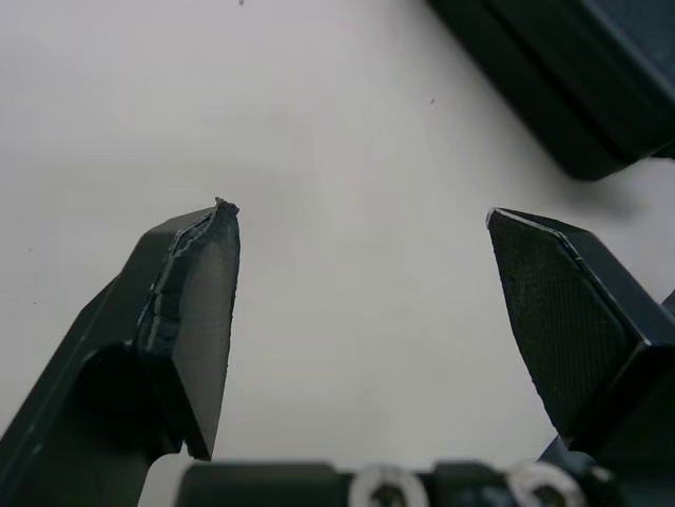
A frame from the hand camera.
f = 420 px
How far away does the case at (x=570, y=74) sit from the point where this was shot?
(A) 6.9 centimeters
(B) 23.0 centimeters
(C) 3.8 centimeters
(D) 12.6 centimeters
B
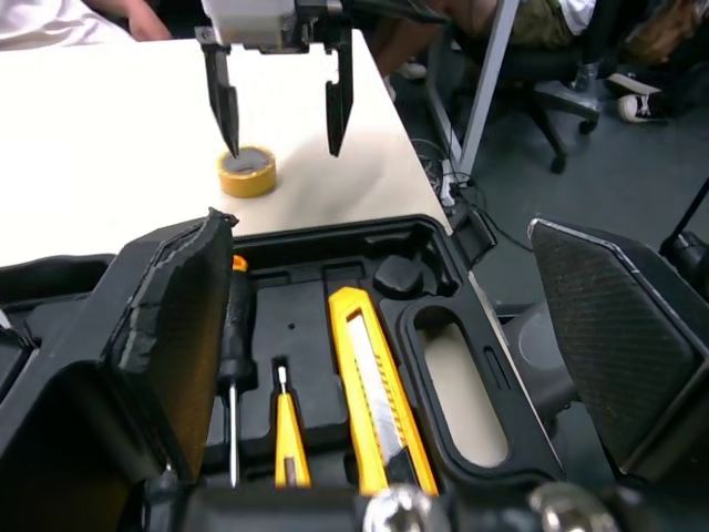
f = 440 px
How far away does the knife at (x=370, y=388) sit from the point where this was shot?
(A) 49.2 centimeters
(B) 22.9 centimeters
B
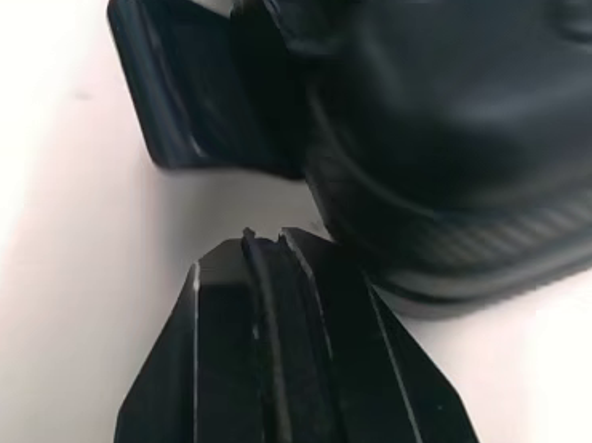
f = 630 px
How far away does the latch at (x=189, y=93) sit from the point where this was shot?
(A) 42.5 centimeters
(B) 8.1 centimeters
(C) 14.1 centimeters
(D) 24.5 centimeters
B
